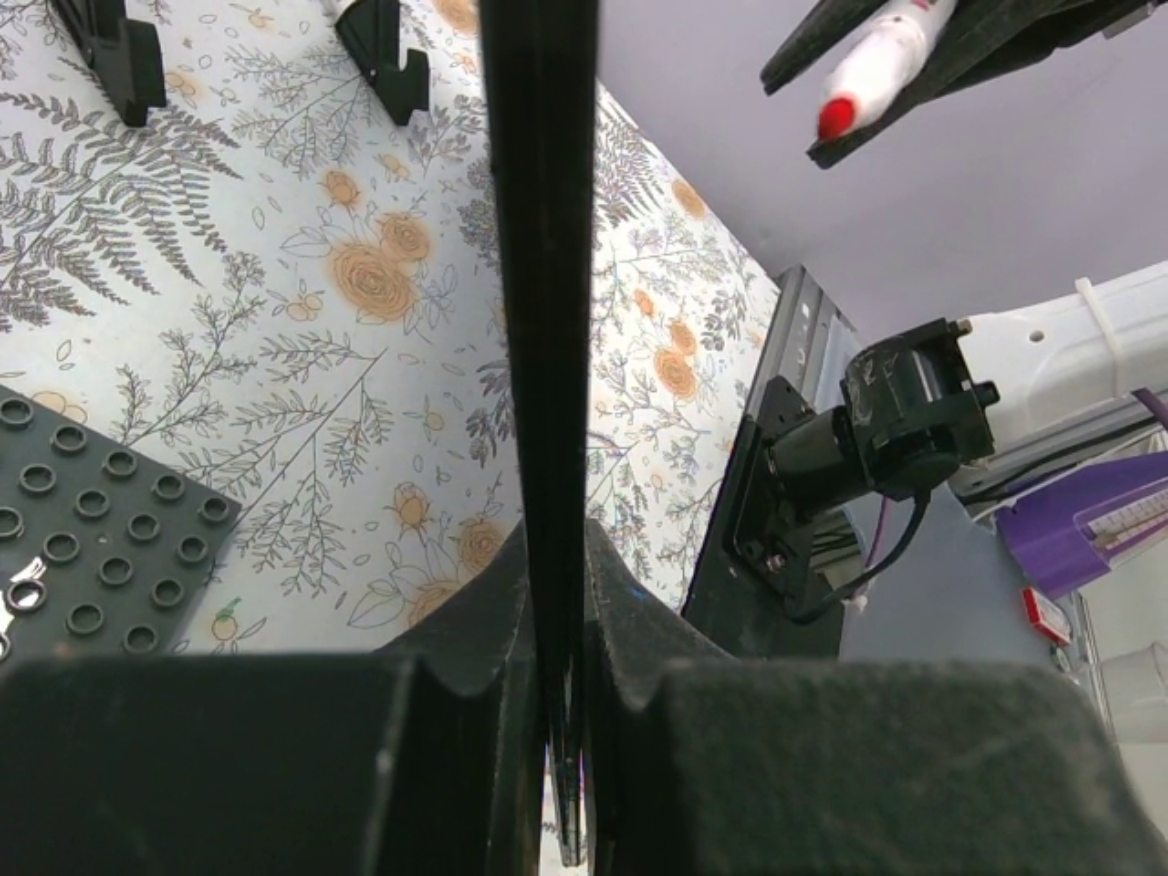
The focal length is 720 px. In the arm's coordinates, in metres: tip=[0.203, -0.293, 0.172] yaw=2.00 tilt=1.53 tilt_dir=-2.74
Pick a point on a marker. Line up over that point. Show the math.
Marker: at (898, 41)
Where the gripper would land: (291, 701)
Error right in the image ≈ -0.023 m (measured in the arm's xy plane; from this camera angle, the point appears right of the landing spot)
Error up in the image ≈ 0.019 m
Image right, in the arm's axes = (cos(yaw), sin(yaw)) = (cos(2.00), sin(2.00)) = (-0.416, 0.909)
Image up, in the arm's axes = (-sin(yaw), cos(yaw)) = (-0.909, -0.416)
Move = error right · image right + error up · image up = -0.023 · (-0.416, 0.909) + 0.019 · (-0.909, -0.416) = (-0.008, -0.029) m
New position = tip + move = (0.203, -0.293) + (-0.008, -0.029) = (0.195, -0.322) m
Length of the move = √((-0.008)² + (-0.029)²) = 0.030 m
Already lined up (within 0.02 m)? 0.030 ≥ 0.02, so no
